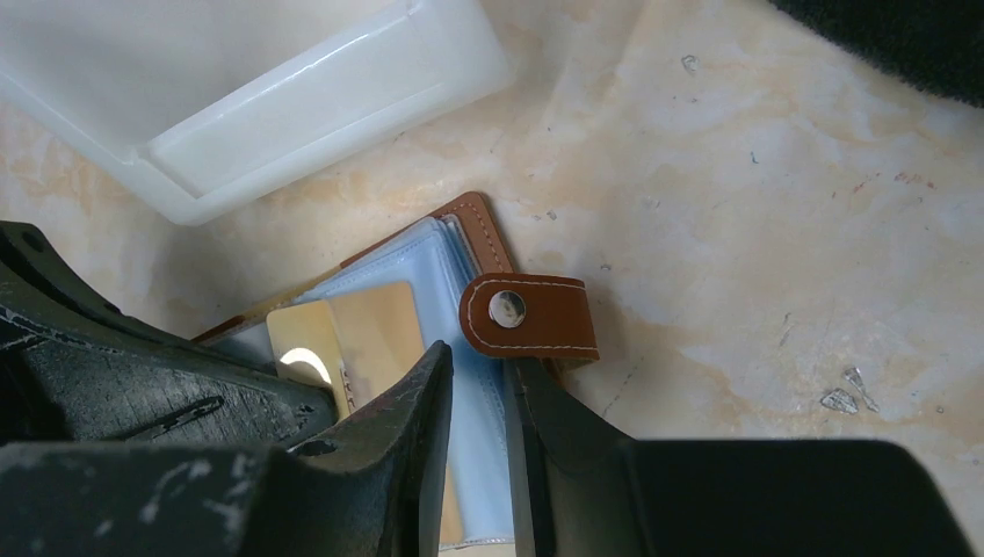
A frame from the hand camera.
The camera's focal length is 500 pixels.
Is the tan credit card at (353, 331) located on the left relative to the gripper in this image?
Yes.
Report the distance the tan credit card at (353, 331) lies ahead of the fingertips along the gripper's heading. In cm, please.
1.5 cm.
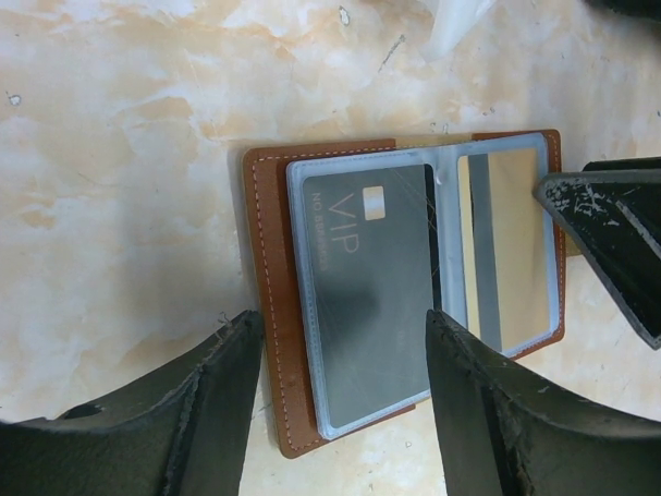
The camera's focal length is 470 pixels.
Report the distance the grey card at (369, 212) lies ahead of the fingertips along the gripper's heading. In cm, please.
3.4 cm.
